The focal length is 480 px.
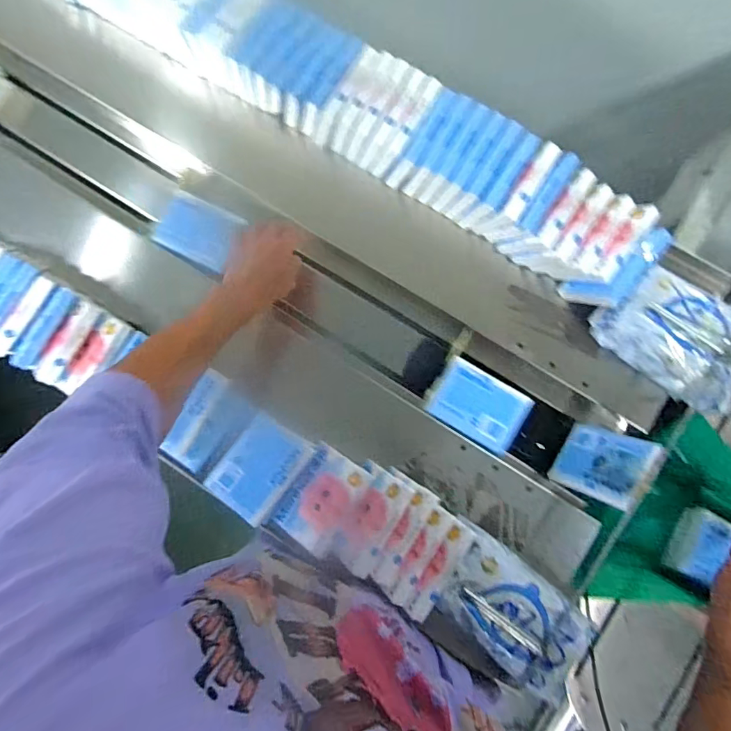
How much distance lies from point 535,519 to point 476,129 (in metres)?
0.514

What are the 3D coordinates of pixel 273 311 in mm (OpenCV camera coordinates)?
(-147, -86, 764)

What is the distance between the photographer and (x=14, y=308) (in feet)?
2.042

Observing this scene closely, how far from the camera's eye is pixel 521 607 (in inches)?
20.42

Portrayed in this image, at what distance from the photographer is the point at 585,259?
1.976 ft

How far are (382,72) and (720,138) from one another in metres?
0.786

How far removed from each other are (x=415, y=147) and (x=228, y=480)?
489mm

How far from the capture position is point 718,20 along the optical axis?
0.941m

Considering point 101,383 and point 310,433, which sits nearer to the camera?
point 101,383

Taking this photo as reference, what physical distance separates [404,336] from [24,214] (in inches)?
36.50

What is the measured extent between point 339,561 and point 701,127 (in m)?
1.151

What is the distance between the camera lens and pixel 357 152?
672mm

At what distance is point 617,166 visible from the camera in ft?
4.077

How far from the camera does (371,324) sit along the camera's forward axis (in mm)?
723

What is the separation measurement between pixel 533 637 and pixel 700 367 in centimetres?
36.8

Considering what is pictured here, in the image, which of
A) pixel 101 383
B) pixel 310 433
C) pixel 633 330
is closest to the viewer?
pixel 101 383

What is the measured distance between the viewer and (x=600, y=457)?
593mm

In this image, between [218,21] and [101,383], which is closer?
[101,383]

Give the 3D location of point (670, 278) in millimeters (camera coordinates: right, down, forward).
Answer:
(376, -108, 596)

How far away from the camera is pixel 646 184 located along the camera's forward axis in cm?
118.6

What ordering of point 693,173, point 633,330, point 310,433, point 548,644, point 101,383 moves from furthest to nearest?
point 693,173 → point 310,433 → point 633,330 → point 548,644 → point 101,383

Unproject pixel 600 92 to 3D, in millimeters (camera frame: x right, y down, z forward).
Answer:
(597, -694, 1228)
